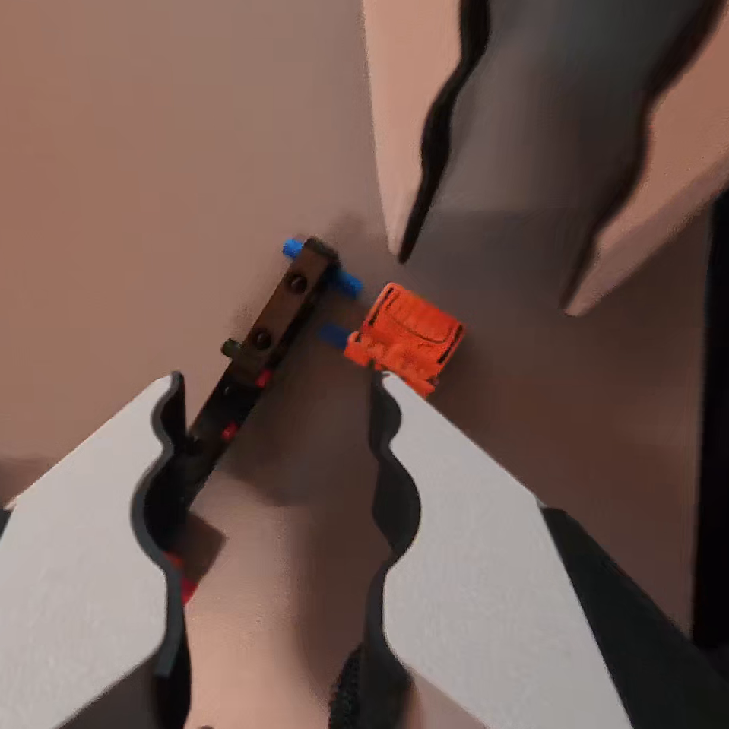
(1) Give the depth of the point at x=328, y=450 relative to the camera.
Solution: Depth: 17.4 cm.
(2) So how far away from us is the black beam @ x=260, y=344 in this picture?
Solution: Depth: 16.2 cm.
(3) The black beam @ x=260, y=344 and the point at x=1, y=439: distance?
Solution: Somewhere around 9.1 cm.
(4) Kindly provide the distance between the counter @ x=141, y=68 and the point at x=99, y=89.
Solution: Somewhere around 1.4 cm.
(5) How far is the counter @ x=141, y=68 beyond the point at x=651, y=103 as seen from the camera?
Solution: 5.9 cm behind.
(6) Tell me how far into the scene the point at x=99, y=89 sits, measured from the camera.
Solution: About 17.8 cm.
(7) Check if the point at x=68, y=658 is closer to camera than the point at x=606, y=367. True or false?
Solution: True
